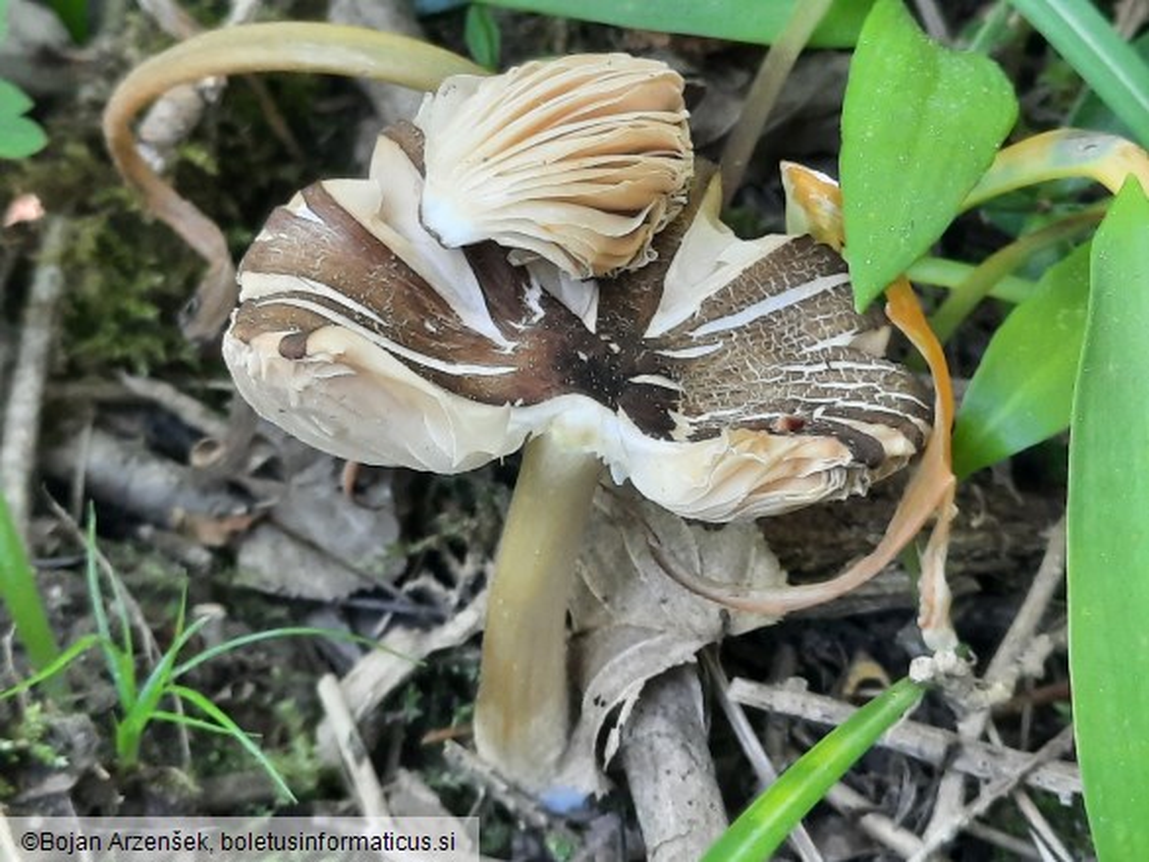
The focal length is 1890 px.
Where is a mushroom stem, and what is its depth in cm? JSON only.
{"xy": [535, 615], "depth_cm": 16.3}
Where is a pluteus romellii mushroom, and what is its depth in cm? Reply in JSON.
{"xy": [554, 350], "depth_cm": 15.6}
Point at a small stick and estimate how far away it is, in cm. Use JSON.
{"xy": [352, 751], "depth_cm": 17.4}
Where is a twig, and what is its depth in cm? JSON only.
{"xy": [914, 739], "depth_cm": 17.0}
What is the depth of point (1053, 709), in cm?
17.9
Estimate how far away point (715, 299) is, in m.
0.160
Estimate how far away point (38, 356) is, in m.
0.184
